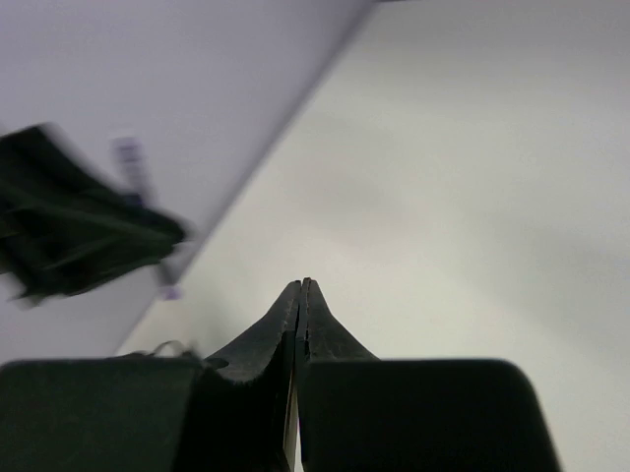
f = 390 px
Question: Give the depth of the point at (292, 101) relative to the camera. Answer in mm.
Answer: 749 mm

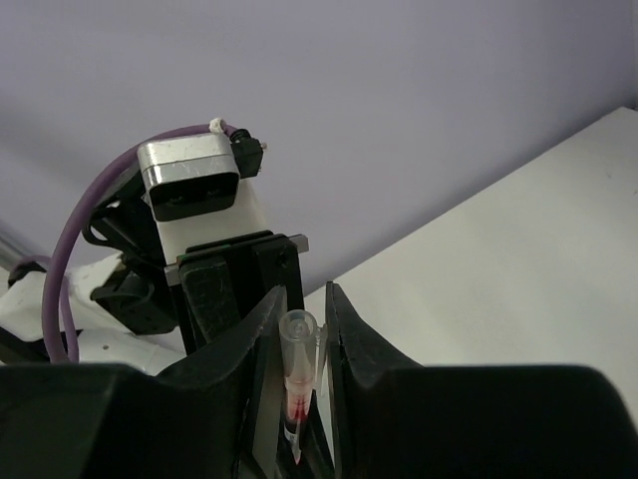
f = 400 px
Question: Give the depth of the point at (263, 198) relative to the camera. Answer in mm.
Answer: 685 mm

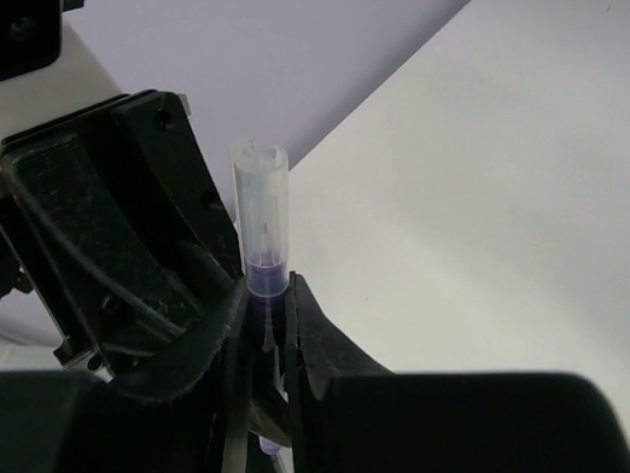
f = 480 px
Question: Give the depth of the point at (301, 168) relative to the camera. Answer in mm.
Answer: 681 mm

